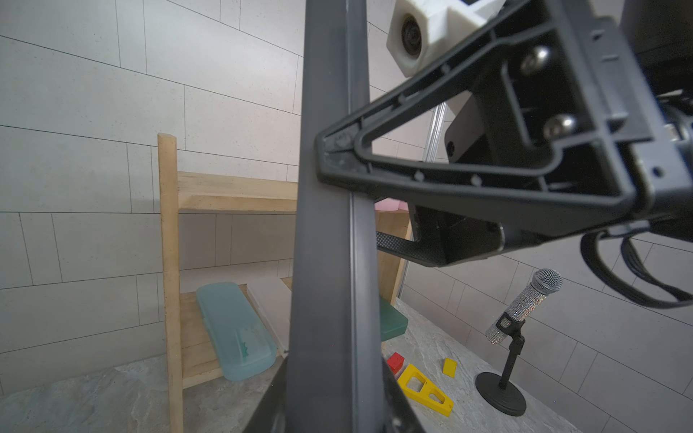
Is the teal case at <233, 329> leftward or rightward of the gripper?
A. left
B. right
A
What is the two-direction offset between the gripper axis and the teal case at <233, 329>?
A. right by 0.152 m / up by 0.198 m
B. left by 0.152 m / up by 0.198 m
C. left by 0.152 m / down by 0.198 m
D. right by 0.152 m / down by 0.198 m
C
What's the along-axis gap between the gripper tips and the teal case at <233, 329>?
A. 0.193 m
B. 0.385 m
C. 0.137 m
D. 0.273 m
A
